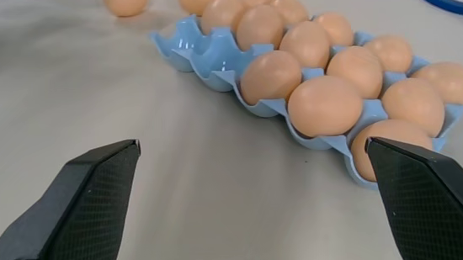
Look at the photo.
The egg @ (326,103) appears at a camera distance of 207mm.
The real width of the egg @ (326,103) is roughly 48mm.
